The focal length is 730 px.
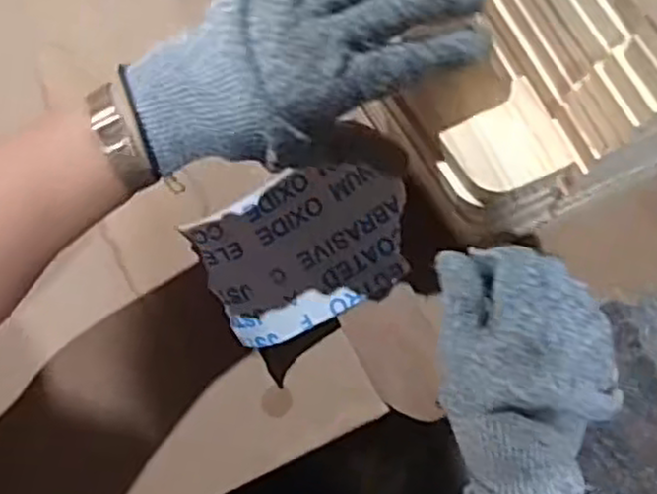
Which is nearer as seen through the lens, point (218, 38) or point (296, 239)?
point (218, 38)

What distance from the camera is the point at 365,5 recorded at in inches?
13.22

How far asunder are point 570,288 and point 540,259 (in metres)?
0.021

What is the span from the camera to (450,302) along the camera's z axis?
1.264ft

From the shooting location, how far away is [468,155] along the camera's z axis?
35.8cm

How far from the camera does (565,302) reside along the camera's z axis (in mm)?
361

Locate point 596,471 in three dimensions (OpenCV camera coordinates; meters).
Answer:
(0.400, 0.335, 1.081)

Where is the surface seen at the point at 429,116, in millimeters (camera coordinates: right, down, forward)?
(52, -66, 371)

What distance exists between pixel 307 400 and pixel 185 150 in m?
0.166

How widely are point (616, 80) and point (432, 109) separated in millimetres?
91

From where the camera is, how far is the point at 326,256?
0.446 meters

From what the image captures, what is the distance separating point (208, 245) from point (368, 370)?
12.4 centimetres

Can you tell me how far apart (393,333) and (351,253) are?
5.5cm

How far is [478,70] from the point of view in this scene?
0.365 m

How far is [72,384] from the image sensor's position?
0.441m

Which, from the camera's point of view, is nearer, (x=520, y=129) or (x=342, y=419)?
(x=520, y=129)

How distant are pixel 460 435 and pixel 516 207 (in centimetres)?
12.2

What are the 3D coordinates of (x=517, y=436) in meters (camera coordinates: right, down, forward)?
(0.091, 0.091, 0.348)

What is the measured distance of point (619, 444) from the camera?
3.617ft

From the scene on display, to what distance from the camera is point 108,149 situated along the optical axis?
338 mm

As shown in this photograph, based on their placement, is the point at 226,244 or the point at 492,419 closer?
the point at 492,419
